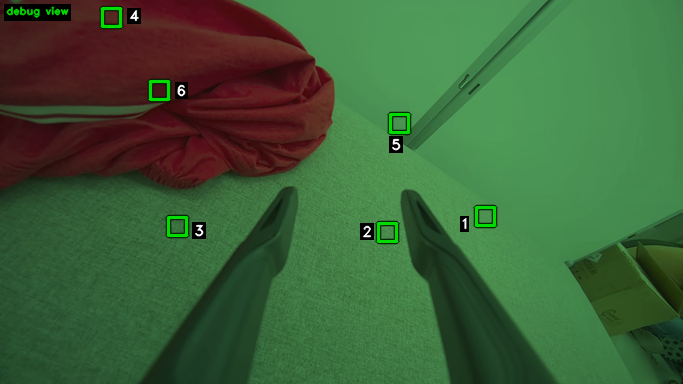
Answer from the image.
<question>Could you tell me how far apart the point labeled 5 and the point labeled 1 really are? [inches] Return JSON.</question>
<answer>{"estimate_in": 14.7}</answer>
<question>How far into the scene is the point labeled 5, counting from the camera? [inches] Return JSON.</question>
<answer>{"estimate_in": 28.7}</answer>
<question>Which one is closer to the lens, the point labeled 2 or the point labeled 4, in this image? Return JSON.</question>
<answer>{"estimate": "point labeled 4"}</answer>
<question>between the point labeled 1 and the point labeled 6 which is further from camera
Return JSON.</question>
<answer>{"estimate": "point labeled 1"}</answer>
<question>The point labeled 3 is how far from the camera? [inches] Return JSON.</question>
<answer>{"estimate_in": 6.5}</answer>
